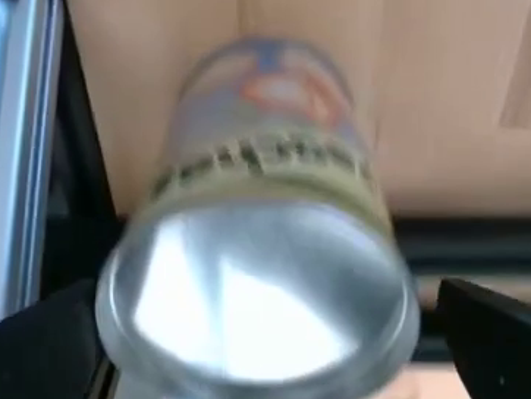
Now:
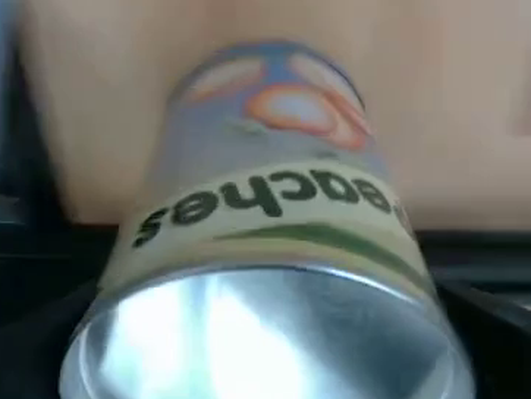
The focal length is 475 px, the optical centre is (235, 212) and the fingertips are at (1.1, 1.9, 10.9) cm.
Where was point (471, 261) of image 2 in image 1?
[466, 239]
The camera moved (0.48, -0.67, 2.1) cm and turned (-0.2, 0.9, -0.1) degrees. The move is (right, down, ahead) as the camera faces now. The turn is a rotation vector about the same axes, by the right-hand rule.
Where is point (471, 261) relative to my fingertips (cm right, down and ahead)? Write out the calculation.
In image 1: (466, 239)
Lens distortion: small
With the camera's turn undone = (466, 239) rotated by (0.2, -0.9, 0.1) degrees = (457, 238)
Parallax in y = 238 - 261 = -23 px
Pixels from centre = 238 - 212 = 26 px
Depth = (focal length × move down - pixels from centre × move ahead) / parallax = (475 × (-0.67) - 26 × 2.1) / (-23) = (-318.25 - 54.6) / (-23) = -372.85 / (-23) = 16.2 cm
Right of the camera = (x - centre x) × depth / focal length = (471 - 235) × 16.2 / 475 = 8.0 cm
Down from the camera = (y - centre y) × depth / focal length = (261 - 212) × 16.2 / 475 = 1.7 cm
Offset = (right, down, depth) - fingertips = (8.0, 1.7, 16.2) - (1.1, 1.9, 10.9) = (6.9, -0.2, 5.3) cm
Between the fingers? no
